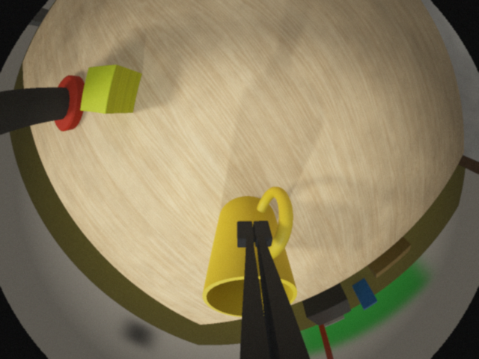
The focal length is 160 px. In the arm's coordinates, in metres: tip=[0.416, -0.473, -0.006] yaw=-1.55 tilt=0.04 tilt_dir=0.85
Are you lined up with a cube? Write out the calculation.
Cube: at (110, 90)
Where the gripper would land: (248, 179)
Offset right in the image ≈ -0.130 m
Offset up in the image ≈ 0.106 m
Image right, in the arm's axes = (cos(yaw), sin(yaw)) = (cos(-1.55), sin(-1.55)) = (0.021, -1.000)
Image up, in the arm's axes = (-sin(yaw), cos(yaw)) = (1.000, 0.021)
Move = offset right × image right + offset up × image up = -0.130 × (0.021, -1.000) + 0.106 × (1.000, 0.021) = (0.103, 0.132) m
Target = tip + move = (0.416, -0.473) + (0.103, 0.132) = (0.519, -0.341) m
Length of the move = √(0.103² + 0.132²) = 0.167 m
Lined up (within 0.02 m)? 0.167 ≥ 0.02, so no
